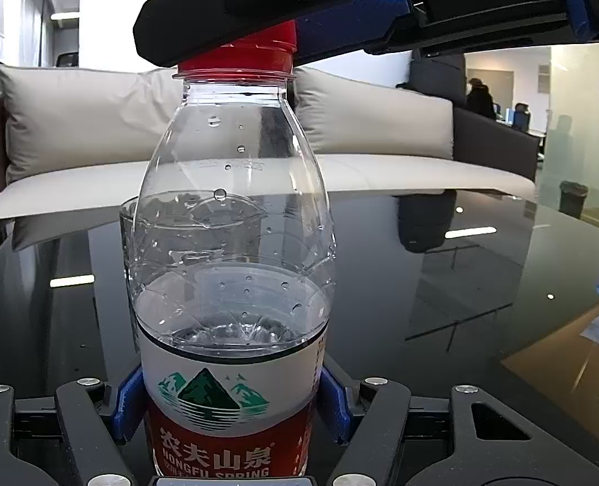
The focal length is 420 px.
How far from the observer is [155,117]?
1.21 metres

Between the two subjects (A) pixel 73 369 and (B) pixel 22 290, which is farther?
(B) pixel 22 290

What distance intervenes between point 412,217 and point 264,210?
0.52m

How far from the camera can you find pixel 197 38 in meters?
0.08

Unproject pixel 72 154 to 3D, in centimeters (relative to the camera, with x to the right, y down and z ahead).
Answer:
(-68.4, -28.2, 111.1)

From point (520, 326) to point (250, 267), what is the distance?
294 mm

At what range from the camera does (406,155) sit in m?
1.59

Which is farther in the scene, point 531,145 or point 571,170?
point 571,170

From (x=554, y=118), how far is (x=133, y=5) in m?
3.02

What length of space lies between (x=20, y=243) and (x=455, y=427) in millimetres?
483

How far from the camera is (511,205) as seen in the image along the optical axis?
72.6cm

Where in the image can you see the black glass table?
(476, 276)

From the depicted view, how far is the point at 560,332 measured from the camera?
0.29 meters

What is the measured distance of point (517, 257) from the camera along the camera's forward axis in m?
0.46

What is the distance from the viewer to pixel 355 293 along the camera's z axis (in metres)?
0.34

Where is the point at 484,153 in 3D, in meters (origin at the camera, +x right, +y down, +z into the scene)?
(0.814, -0.386, 1.641)

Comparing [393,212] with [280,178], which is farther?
[393,212]

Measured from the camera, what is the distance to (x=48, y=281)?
32.0 centimetres
